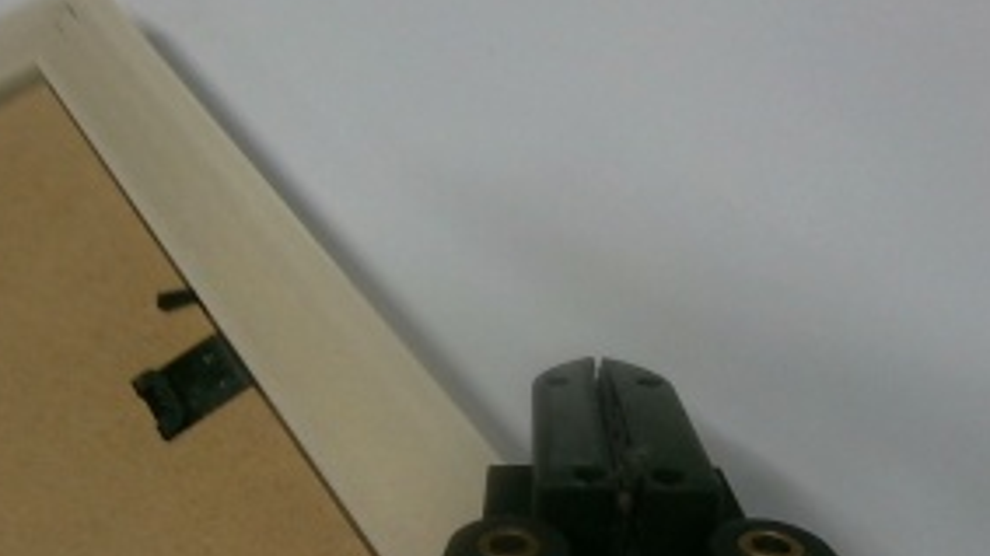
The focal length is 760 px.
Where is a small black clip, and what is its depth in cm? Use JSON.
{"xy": [194, 389], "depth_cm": 14.8}
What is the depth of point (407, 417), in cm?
13.9
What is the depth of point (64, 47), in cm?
19.1
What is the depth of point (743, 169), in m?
0.161
